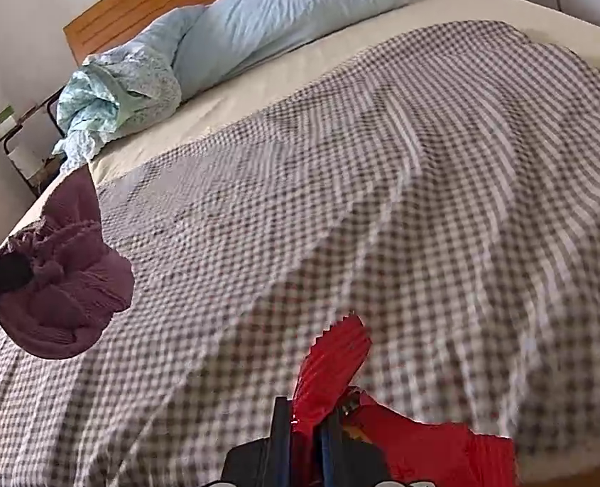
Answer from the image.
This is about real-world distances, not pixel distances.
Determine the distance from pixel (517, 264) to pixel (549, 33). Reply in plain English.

Roughly 61.6cm.

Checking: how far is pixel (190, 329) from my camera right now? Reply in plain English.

Its depth is about 42.3cm.

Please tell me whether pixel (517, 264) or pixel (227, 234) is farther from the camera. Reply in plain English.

Pixel (227, 234), by depth.

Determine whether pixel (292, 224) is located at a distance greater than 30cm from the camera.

Yes

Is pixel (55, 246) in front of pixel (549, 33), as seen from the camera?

Yes

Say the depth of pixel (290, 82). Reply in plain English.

Somewhere near 102.5cm.

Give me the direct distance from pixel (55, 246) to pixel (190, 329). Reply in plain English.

They're about 24.2cm apart.

